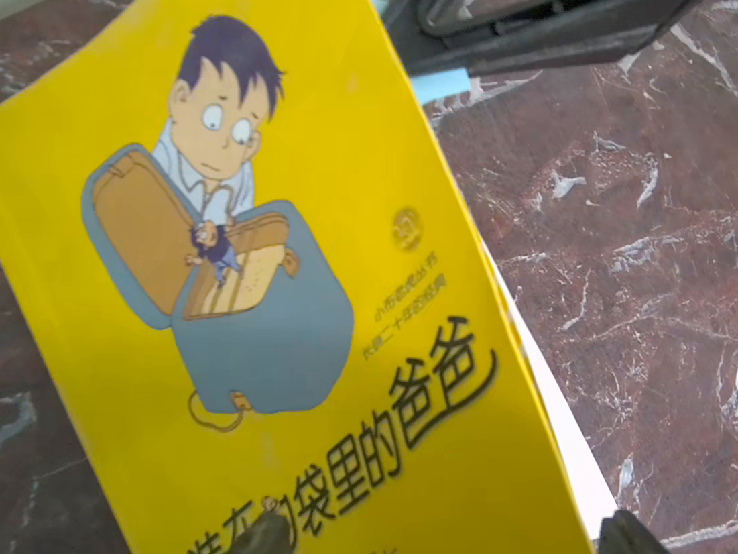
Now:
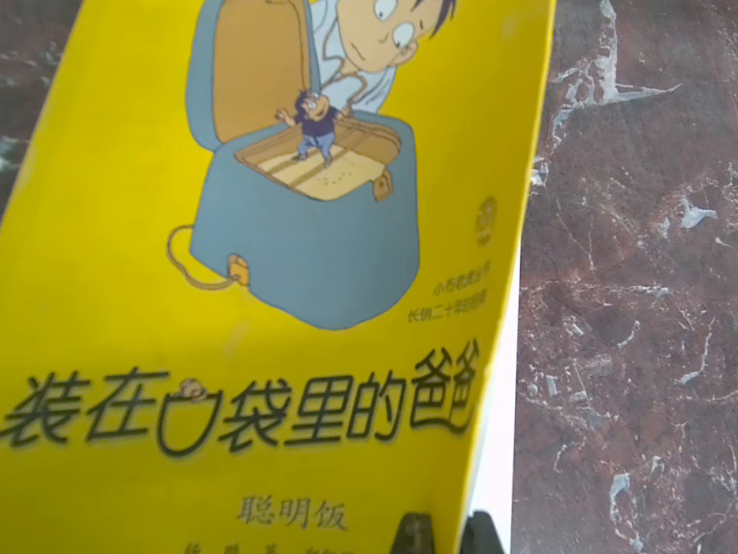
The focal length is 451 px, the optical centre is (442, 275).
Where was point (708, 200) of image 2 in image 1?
[576, 169]
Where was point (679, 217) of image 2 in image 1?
[550, 190]
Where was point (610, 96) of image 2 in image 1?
[476, 96]
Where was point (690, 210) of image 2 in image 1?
[560, 182]
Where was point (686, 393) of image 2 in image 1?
[569, 337]
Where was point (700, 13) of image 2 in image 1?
hidden
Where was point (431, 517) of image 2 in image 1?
moved
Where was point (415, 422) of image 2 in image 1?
moved
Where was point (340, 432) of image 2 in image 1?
moved
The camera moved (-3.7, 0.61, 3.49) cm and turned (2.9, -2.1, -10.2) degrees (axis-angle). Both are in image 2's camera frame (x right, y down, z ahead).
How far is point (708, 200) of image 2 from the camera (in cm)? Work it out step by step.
In image 1: (576, 169)
Lens distortion: small
Corrected for the turn = (576, 169) rotated by (-2.9, 2.1, 10.2) degrees = (608, 218)
Shift in x = 608 - 708 = -100 px
Pixels from centre = 608 - 442 = 166 px
Depth = (focal length * move right - pixels from centre * move ahead) / shift = (451 * (-3.7) - 166 * 3.49) / (-100) = (-1668.7 - 579.34) / (-100) = -2248.04 / (-100) = 22.5 cm
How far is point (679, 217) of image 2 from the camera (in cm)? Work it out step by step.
In image 1: (550, 190)
Lens distortion: small
Corrected for the turn = (550, 190) rotated by (-2.9, 2.1, 10.2) degrees = (578, 235)
Shift in x = 578 - 679 = -101 px
Pixels from centre = 578 - 442 = 136 px
Depth = (focal length * move right - pixels from centre * move ahead) / shift = (451 * (-3.7) - 136 * 3.49) / (-101) = (-1668.7 - 474.64) / (-101) = -2143.34 / (-101) = 21.2 cm
